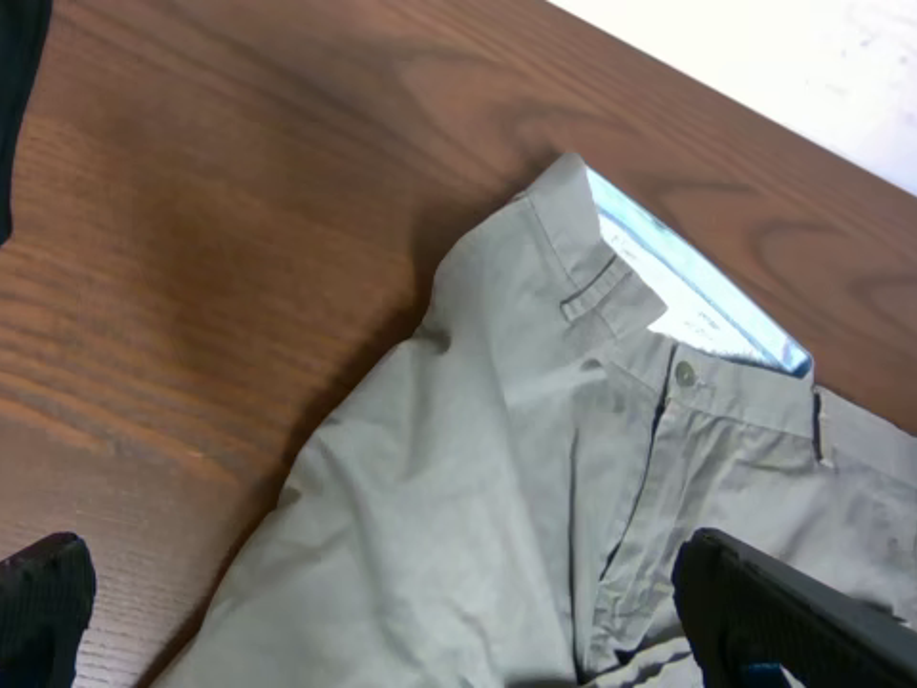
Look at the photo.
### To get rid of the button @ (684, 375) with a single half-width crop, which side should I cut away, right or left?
Right

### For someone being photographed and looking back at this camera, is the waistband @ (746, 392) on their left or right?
Left

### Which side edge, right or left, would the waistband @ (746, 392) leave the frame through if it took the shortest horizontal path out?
Right

